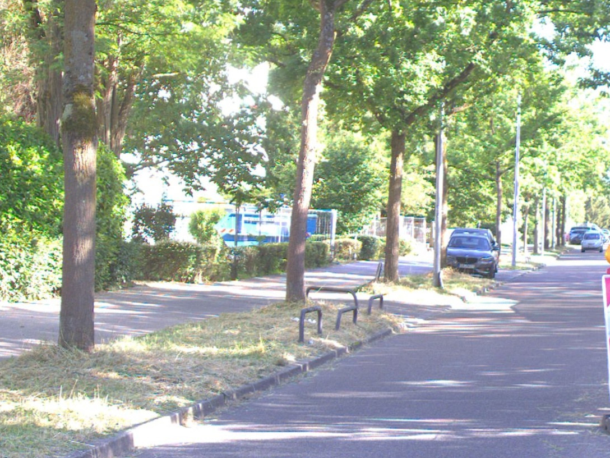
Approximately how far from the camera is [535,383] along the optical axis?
2038cm

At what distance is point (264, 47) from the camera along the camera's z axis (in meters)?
40.4

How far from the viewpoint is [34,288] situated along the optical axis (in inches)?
1291

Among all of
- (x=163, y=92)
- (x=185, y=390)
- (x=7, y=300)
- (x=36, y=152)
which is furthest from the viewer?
(x=163, y=92)

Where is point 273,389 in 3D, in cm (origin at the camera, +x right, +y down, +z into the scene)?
(-32, 159, 1916)

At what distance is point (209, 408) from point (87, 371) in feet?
7.23

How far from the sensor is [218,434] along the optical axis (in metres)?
15.5

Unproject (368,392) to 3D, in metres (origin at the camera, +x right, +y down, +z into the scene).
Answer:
(0.64, 1.63, 19.30)

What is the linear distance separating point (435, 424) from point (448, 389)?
3.56 metres

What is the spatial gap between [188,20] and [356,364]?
14.5m

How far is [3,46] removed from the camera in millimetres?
36263

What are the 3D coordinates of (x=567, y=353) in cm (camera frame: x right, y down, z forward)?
(345, 162, 2519)

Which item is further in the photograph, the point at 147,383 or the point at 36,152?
the point at 36,152

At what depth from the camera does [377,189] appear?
3140 inches

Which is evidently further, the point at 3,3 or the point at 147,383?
the point at 3,3

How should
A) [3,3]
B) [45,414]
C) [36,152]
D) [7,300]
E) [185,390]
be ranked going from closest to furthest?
[45,414] → [185,390] → [7,300] → [36,152] → [3,3]

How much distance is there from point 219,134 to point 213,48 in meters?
13.2

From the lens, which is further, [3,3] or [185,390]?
[3,3]

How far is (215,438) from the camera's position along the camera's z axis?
15.1 meters

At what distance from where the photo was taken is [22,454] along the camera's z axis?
41.2 ft

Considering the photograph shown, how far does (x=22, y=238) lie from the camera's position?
32174mm

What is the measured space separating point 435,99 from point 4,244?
1496 centimetres

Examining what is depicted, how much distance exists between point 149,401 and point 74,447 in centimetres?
331
